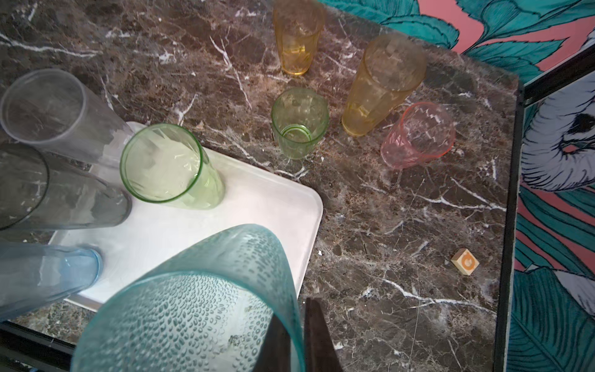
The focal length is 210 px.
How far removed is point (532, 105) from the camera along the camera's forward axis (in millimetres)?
484

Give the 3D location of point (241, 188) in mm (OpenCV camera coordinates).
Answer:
(-91, -5, 360)

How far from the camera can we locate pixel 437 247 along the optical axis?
36.9 cm

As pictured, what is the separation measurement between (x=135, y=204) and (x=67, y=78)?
176 millimetres

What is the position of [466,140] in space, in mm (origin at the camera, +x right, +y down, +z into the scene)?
(341, -94, 414)

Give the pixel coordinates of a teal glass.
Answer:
(200,303)

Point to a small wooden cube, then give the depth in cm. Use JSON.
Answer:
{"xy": [464, 266], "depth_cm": 35.1}

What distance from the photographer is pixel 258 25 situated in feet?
1.41

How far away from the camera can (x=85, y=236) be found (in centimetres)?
32.8

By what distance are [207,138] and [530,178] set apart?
66.4 centimetres

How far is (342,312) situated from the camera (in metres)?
0.34

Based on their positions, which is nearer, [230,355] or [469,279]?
[230,355]

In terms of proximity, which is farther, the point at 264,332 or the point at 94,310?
the point at 94,310

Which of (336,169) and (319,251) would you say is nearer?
(319,251)

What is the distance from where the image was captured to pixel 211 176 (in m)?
0.26

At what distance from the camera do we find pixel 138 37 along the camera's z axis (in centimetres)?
40.4

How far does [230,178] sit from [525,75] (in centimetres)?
66.8

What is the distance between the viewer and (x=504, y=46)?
0.43 metres

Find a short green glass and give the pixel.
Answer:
(299, 124)
